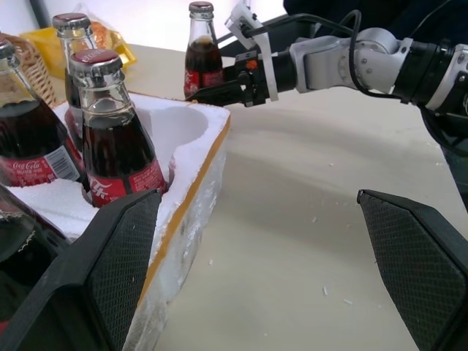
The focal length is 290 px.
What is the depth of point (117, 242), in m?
0.07
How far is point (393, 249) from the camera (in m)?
0.08
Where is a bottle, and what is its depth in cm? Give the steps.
Position in the image: (203, 62)
Opposite edges: (187, 49), (219, 49)
Size in the image = 219 - 187 = 32 px
Real size ≈ 3.9 cm
Depth = focal length × real size / size in the image = 290 × 3.9 / 32 = 35.3 cm
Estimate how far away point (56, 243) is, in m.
0.14
